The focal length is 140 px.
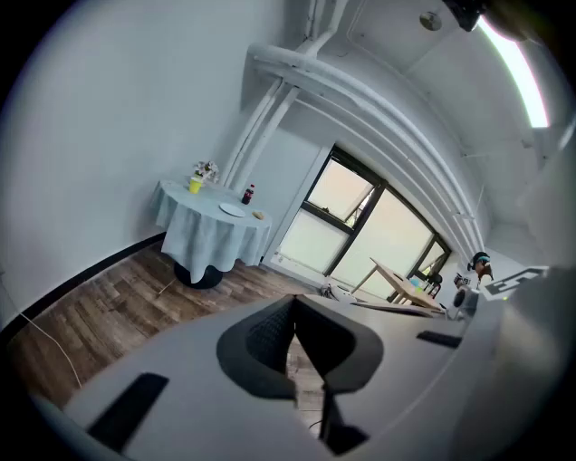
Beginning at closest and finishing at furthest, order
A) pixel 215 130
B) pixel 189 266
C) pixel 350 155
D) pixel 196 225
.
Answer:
pixel 196 225 → pixel 189 266 → pixel 215 130 → pixel 350 155

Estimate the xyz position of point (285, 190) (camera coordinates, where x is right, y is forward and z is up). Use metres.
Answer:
(-0.026, 1.486, 0.444)

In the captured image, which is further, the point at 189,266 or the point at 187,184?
the point at 187,184

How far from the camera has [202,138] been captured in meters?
0.995

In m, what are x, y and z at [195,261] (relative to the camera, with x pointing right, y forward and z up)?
(-0.463, 0.600, -0.154)

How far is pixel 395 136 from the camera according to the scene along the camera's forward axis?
99.6cm

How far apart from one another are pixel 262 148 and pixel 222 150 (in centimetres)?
48.1

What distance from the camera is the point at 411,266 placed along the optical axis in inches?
83.12

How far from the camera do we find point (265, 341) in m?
0.068

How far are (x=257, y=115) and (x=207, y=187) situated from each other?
2.812ft

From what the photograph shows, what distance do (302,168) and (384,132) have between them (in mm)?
958

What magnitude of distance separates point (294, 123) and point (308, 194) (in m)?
0.845

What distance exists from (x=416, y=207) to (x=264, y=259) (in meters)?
2.497

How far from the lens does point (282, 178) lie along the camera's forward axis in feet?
4.744

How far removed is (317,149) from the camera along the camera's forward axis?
134.9cm

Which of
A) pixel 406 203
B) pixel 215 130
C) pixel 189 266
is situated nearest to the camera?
pixel 189 266

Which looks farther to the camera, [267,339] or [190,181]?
[190,181]

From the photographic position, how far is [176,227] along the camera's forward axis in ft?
1.729

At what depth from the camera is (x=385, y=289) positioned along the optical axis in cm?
225.6

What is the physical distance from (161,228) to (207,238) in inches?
10.58

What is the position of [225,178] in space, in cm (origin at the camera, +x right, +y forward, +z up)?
(-62.8, 125.0, 51.6)

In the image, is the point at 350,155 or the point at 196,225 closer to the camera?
the point at 196,225

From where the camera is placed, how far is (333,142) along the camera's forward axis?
1.310 m
